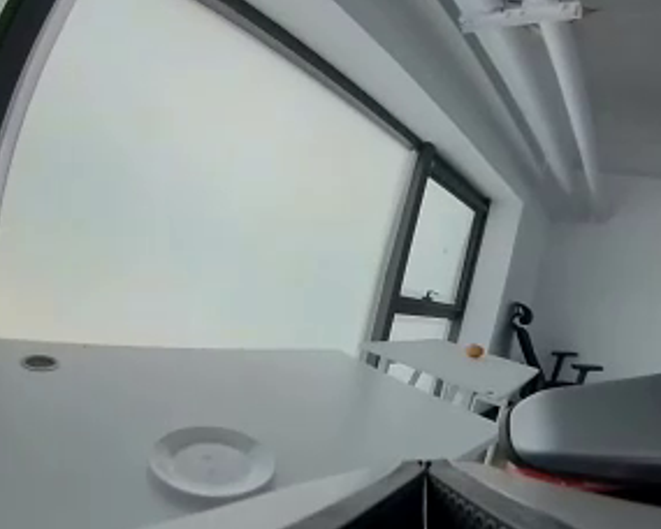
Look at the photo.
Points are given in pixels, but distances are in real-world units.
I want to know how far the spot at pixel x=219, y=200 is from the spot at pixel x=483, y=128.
1.30 m
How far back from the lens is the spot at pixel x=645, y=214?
2.17 m
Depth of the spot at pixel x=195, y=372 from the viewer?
0.68 m
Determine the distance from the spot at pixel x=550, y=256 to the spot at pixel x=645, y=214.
0.93 m
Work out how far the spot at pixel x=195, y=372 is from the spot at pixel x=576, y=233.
3.12 m
